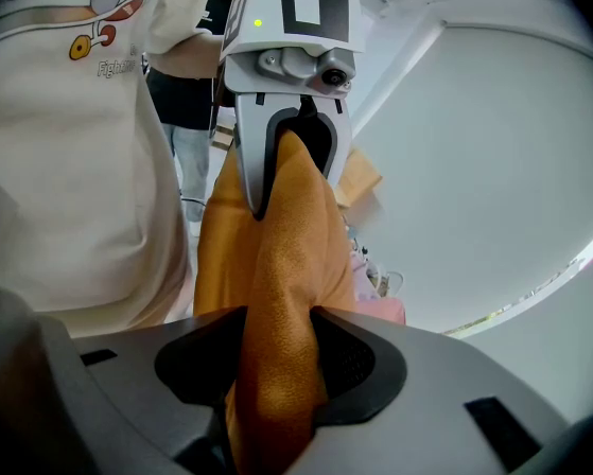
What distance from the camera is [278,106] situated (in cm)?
9.1

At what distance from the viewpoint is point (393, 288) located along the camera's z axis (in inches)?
36.38

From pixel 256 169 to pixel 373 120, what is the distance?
5.535ft

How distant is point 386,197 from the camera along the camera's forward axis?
106.0 cm

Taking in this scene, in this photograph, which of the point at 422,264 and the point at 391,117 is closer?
the point at 422,264

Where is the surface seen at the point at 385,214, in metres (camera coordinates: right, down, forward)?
(0.629, -0.154, 1.053)

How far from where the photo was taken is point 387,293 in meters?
0.944

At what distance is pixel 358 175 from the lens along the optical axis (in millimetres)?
1057

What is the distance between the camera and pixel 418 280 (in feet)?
2.594

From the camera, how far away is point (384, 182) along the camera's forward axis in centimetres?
108.5

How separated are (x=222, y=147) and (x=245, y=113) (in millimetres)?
2431

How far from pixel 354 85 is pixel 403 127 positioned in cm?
94.1

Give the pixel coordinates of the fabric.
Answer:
(277, 348)

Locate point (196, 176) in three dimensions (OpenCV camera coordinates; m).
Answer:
(-0.592, -0.361, 0.812)

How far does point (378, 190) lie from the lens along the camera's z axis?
113.3cm

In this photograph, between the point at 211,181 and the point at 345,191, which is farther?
the point at 211,181

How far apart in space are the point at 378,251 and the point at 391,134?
3.060 ft

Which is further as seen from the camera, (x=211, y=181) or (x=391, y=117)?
(x=211, y=181)
